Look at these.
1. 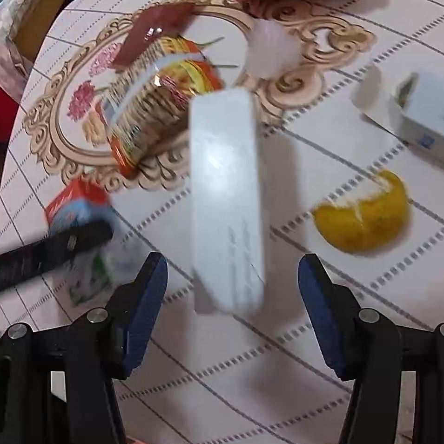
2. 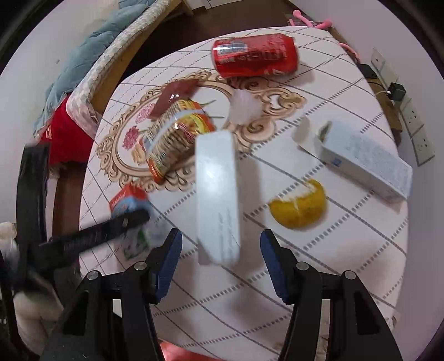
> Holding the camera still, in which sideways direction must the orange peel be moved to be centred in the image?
left
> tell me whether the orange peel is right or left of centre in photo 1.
right
